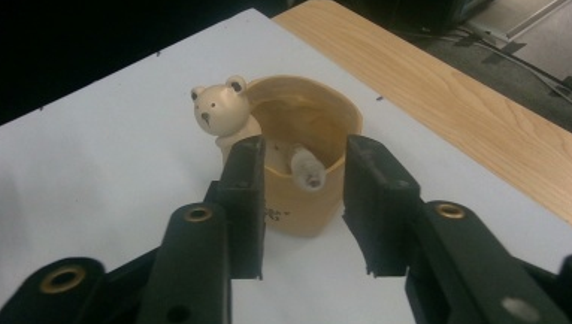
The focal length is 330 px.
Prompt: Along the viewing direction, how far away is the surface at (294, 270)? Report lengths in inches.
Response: ~8.2 inches

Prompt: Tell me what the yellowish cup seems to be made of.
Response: Glazed ceramic

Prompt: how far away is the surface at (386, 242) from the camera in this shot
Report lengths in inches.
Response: ~3.2 inches

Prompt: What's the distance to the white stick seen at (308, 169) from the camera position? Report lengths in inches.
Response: ~6.2 inches

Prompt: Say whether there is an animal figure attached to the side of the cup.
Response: Yes, a bear

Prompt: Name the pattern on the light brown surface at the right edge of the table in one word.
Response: Woodgrain

